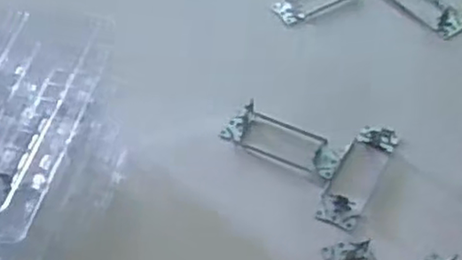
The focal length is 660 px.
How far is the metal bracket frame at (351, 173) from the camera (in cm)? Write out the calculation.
Opposite edges: (381, 127), (330, 225)
Actual size ≈ 8.9 cm
Size in pixels = √((381 - 330)² + (225 - 127)²) = 110 px
Depth = focal length × actual size / size in pixels = 660 × 8.9 / 110 = 53.4 cm
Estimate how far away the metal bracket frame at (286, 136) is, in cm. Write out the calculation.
Opposite edges: (231, 118), (338, 164)
Actual size ≈ 9.8 cm
Size in pixels = √((338 - 231)² + (164 - 118)²) = 116 px
Depth = focal length × actual size / size in pixels = 660 × 9.8 / 116 = 55.8 cm
